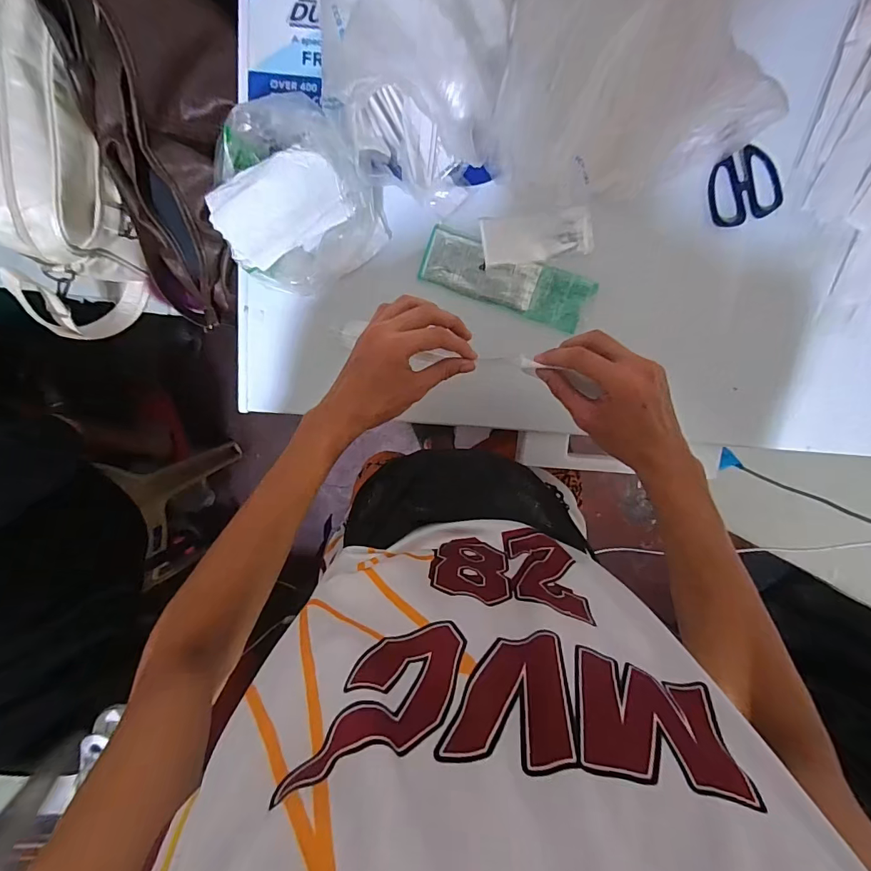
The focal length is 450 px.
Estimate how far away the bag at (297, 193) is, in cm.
46.9
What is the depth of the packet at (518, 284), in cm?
51.1
